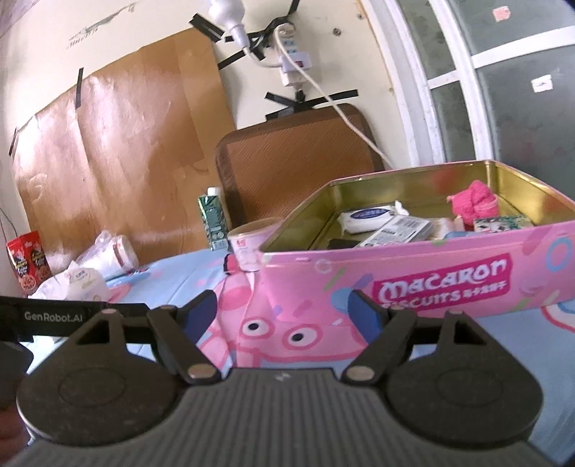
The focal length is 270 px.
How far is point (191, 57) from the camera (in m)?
0.50
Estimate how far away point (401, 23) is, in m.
0.45
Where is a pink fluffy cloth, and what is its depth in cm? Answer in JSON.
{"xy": [472, 203], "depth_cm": 26.3}
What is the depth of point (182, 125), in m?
0.54
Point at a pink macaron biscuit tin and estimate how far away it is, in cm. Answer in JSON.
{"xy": [431, 272], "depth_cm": 15.6}
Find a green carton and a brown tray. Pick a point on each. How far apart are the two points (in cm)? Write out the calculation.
Green carton: pixel (214, 219), depth ≈ 54.0 cm
Brown tray: pixel (294, 169), depth ≈ 56.8 cm
Difference across the image ≈ 19.9 cm
Depth difference = 56.8 - 54.0 = 2.8 cm
Straight-line distance = √(difference across the image² + depth difference²) = √(19.9² + 2.8²) = 20.1 cm
